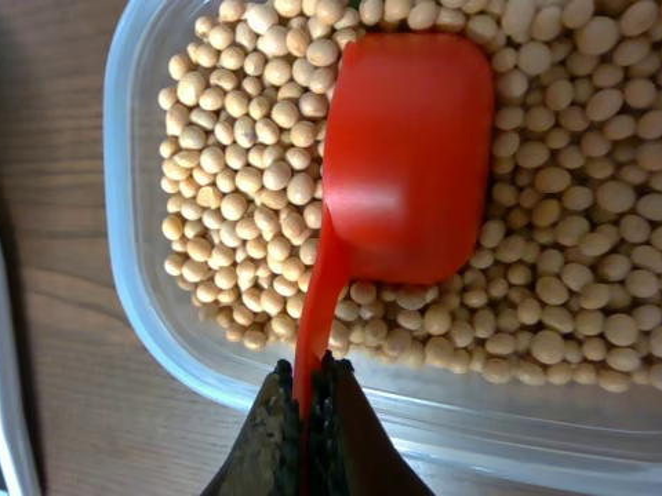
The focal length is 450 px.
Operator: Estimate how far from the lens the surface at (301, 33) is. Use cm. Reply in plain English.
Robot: The surface at (301, 33) appears at a camera distance of 10.8 centimeters.
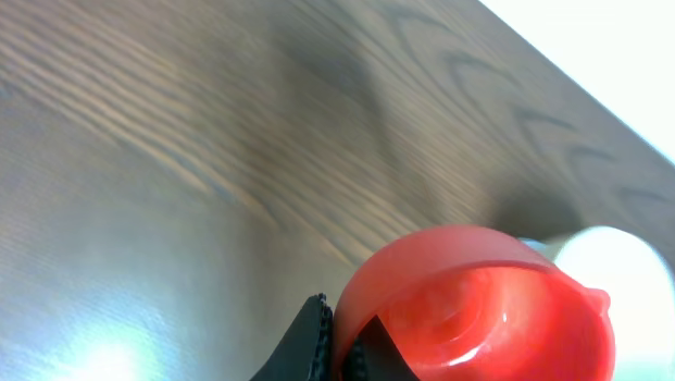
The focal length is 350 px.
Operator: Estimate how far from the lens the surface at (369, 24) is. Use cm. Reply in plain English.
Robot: The surface at (369, 24) appears at a camera distance of 36.2 centimeters.
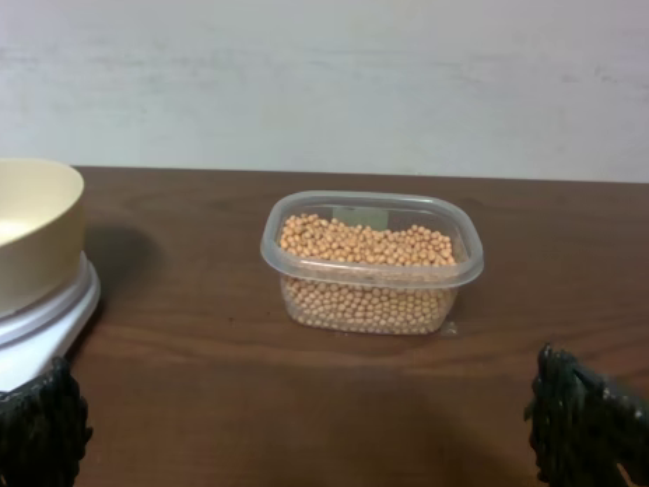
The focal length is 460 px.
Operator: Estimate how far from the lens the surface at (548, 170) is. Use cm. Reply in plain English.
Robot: The surface at (548, 170) appears at a camera distance of 61.5 centimeters.
